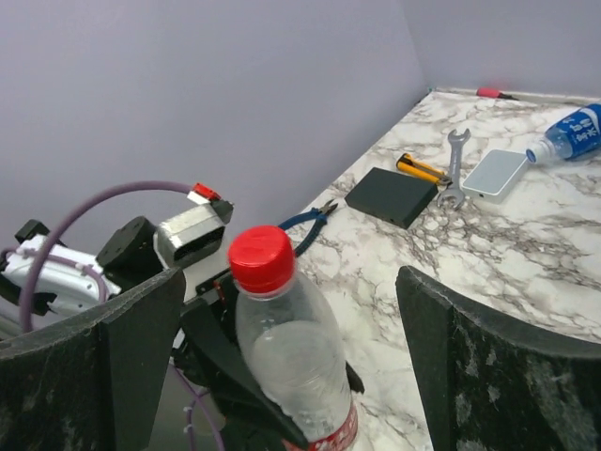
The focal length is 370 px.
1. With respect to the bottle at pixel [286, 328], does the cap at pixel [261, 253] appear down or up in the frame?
up
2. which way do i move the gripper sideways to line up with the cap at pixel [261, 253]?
left
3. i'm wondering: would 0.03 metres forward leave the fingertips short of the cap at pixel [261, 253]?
no
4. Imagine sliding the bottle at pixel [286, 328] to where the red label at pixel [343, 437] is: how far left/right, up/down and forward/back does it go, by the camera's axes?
right 0.035 metres, down 0.086 metres, forward 0.051 metres
